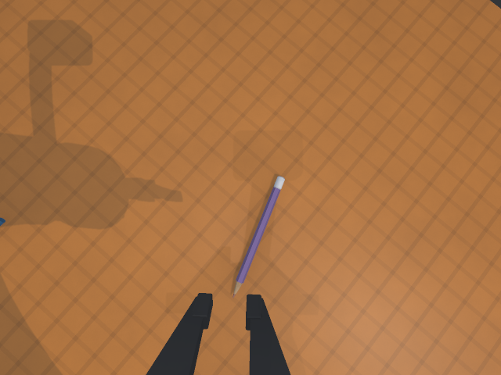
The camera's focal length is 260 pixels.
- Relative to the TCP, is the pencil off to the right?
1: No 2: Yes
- 2
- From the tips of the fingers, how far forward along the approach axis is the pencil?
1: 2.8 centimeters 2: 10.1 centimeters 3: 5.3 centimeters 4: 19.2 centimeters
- 2
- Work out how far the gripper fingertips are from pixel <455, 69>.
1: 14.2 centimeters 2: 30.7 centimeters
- 2
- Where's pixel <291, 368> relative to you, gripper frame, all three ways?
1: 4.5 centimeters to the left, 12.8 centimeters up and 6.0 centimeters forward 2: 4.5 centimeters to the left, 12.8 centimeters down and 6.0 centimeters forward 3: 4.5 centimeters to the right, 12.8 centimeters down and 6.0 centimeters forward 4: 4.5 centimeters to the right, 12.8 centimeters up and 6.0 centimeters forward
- 3
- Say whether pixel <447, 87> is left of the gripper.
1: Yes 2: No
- 2
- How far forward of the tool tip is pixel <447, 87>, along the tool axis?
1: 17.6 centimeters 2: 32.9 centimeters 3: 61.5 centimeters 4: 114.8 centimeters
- 1
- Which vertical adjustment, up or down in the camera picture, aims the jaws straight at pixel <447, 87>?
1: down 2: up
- 2
